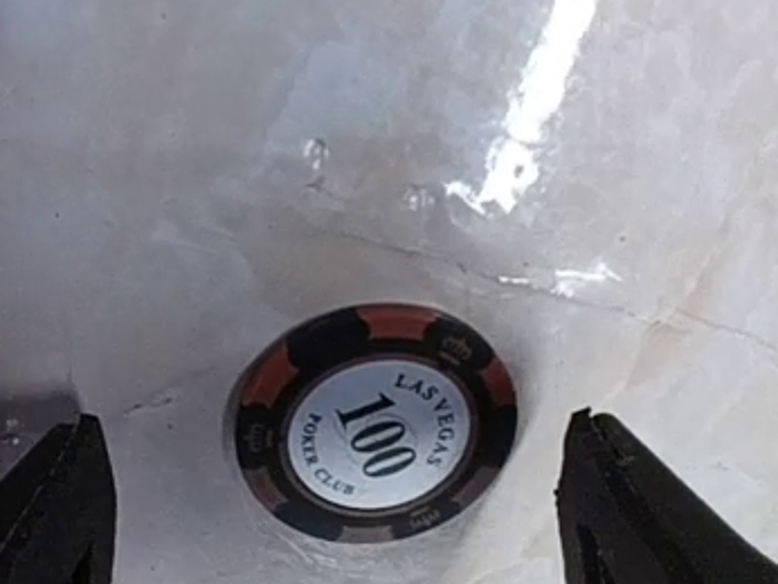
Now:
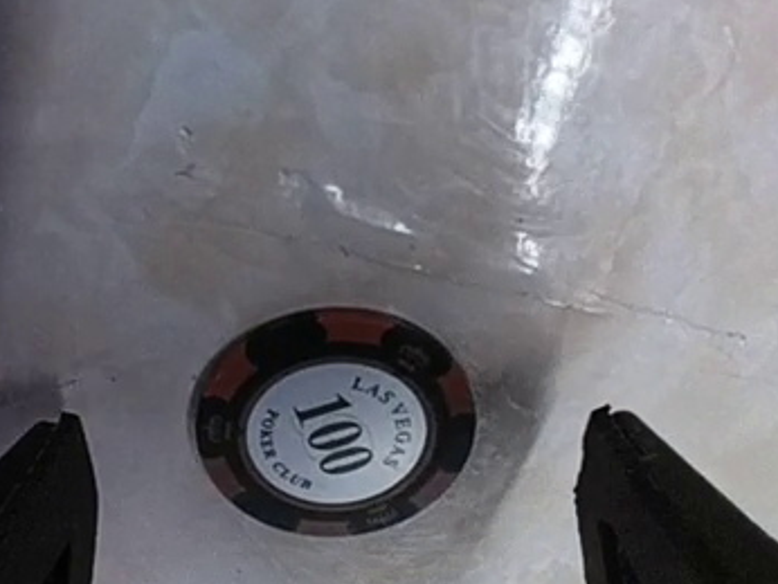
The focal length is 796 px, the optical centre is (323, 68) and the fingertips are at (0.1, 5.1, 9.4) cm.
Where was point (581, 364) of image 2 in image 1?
[664, 377]
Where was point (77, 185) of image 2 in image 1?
[199, 195]
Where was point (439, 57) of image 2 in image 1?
[563, 80]
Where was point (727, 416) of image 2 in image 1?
out of view
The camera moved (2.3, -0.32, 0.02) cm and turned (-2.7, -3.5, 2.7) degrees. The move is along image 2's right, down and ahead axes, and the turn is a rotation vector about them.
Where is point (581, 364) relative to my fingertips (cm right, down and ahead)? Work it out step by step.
In image 1: (664, 377)
Lens distortion: too large to triangulate
Depth ≈ 10.7 cm
Right of the camera ≈ 3.8 cm
Down from the camera ≈ 4.3 cm
From the fingertips = (right, down, depth) − fingertips = (3.8, 4.3, 10.7) − (0.1, 5.1, 9.4) = (3.7, -0.8, 1.3) cm
Between the fingers? maybe
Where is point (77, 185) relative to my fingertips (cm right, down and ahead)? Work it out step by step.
In image 1: (199, 195)
Lens distortion: small
Corrected for the turn = (199, 195) rotated by (2.7, 3.5, -2.7) degrees = (254, 160)
Parallax in x = 254 − 77 = 177 px
Pixels from centre = 254 − 323 = -69 px
Depth = (focal length × move right − pixels from centre × move ahead) / parallax = (796 × 2.3 − (-69) × 0.02) / 177 = (1830.8 − (-1.38)) / 177 = 1832.18 / 177 = 10.4 cm
Right of the camera = (x − centre x) × depth / focal length = (77 − 323) × 10.4 / 796 = -3.2 cm
Down from the camera = (y − centre y) × depth / focal length = (185 − 68) × 10.4 / 796 = 1.5 cm
From the fingertips = (right, down, depth) − fingertips = (-3.2, 1.5, 10.4) − (0.1, 5.1, 9.4) = (-3.3, -3.6, 1.0) cm
Between the fingers? no
